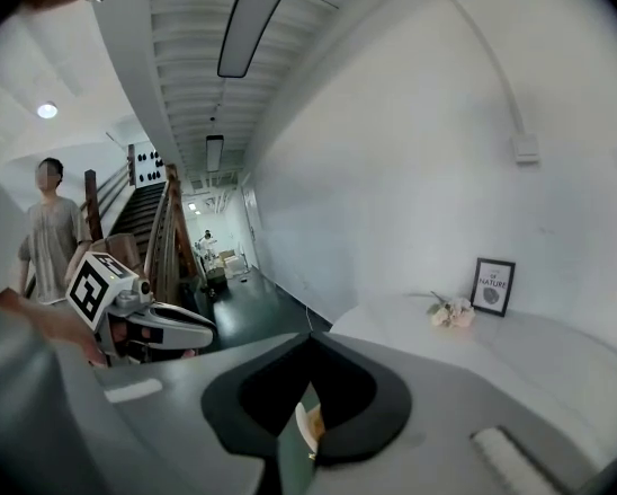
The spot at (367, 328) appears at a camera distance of 600 mm.
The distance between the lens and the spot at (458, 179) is 513 mm.
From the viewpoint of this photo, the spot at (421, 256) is 736 mm away.
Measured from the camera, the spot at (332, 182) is 1153 mm away.
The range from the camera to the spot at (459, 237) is 563 mm.
